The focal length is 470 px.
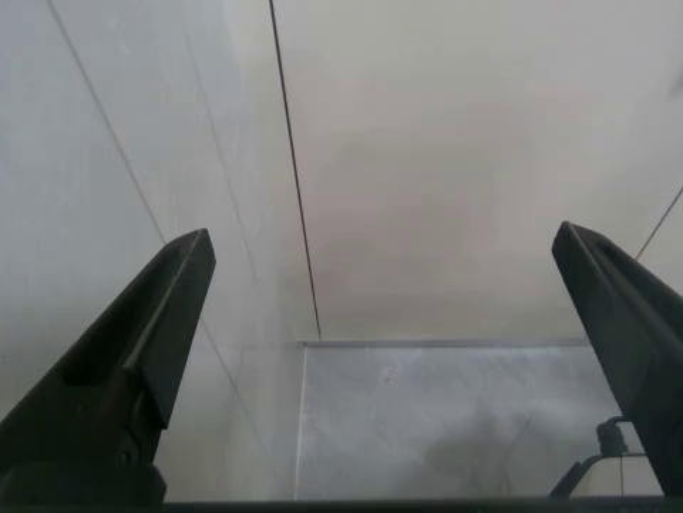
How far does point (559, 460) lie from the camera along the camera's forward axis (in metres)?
0.635

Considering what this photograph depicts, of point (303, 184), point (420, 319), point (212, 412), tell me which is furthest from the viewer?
point (420, 319)

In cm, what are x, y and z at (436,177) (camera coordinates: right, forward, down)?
(8.8, 43.1, -7.3)

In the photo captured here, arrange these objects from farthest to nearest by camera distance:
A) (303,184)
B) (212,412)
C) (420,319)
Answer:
(420,319), (303,184), (212,412)

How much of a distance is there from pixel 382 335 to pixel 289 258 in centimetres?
21.5

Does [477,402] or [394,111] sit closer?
[394,111]

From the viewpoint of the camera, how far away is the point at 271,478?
0.488m

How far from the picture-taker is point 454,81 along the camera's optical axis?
35.4cm

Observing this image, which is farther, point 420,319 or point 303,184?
point 420,319

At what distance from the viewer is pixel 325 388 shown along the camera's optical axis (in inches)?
28.56

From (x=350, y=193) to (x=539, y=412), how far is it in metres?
0.471

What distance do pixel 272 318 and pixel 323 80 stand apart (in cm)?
25.5

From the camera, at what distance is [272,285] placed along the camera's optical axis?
49.1 cm

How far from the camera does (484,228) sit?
0.489 meters

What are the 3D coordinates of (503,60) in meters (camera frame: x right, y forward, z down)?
(0.120, 0.341, -0.145)

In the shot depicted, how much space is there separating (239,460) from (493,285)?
0.361 metres

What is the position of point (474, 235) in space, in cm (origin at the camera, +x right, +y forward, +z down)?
(14.4, 49.9, -2.2)

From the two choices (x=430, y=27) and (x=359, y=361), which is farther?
(x=359, y=361)

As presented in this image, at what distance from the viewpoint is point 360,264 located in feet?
1.750

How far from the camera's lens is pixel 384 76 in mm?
348

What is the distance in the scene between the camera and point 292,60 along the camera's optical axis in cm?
33.8

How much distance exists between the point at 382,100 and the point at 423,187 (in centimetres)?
10.5

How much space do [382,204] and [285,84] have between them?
0.155 meters
